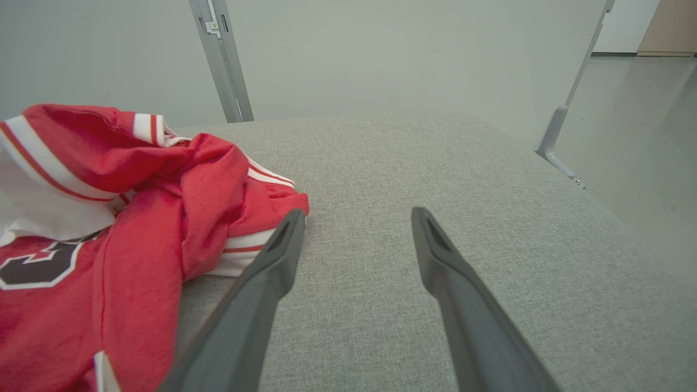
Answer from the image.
pixel (587, 87) distance to camera - 2.369 metres.
depth at pixel (173, 100) - 0.687 metres.
camera range to the jersey seen at (141, 229) - 0.166 metres.
